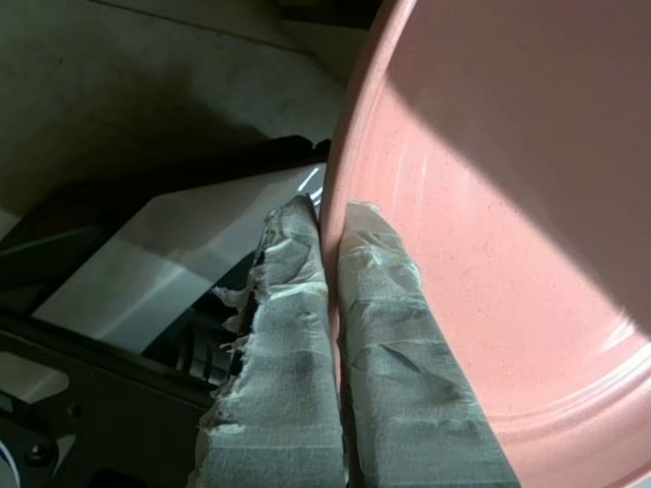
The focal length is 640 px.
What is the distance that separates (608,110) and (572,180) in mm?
21

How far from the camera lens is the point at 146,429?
27.7cm

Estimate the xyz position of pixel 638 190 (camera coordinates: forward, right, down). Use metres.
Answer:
(0.202, 0.095, -0.016)

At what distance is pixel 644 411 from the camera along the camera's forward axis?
0.208m

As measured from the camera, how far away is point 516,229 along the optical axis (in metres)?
0.186

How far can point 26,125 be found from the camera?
61.2 cm

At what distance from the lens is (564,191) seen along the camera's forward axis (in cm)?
19.1

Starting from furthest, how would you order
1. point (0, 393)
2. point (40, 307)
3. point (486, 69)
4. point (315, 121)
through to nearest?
point (315, 121) > point (40, 307) > point (0, 393) > point (486, 69)

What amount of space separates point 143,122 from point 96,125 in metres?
0.050

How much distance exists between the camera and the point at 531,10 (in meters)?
0.159

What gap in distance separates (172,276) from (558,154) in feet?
1.152

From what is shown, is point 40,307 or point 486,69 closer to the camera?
point 486,69

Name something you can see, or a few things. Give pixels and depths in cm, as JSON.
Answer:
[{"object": "dish", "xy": [625, 174], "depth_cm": 19.8}]

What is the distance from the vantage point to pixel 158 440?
0.931 ft

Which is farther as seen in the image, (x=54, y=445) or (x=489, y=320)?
(x=54, y=445)

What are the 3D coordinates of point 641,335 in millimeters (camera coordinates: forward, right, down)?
(215, 102, 30)

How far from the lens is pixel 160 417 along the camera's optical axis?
0.278 meters

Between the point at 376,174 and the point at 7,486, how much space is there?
0.166 meters
